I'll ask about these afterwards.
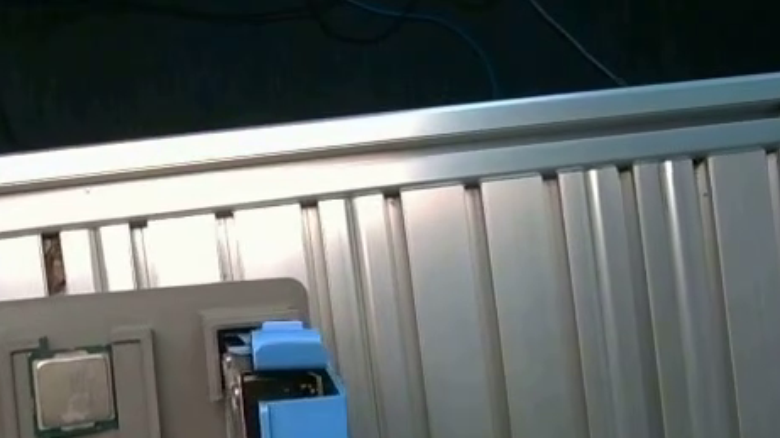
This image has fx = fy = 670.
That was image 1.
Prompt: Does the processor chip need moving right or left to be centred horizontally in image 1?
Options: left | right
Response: right

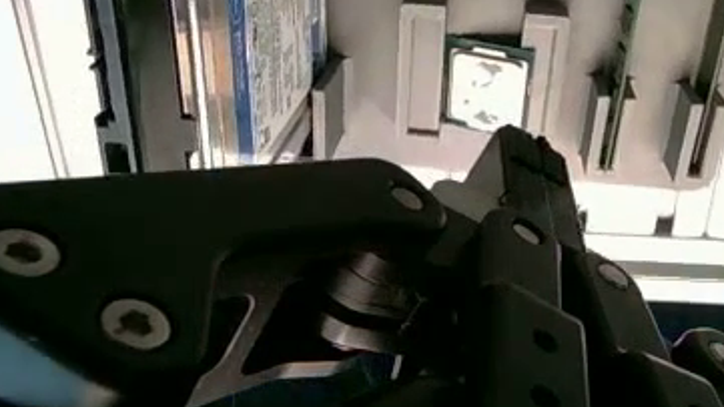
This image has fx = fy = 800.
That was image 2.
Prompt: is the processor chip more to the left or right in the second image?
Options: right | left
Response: right

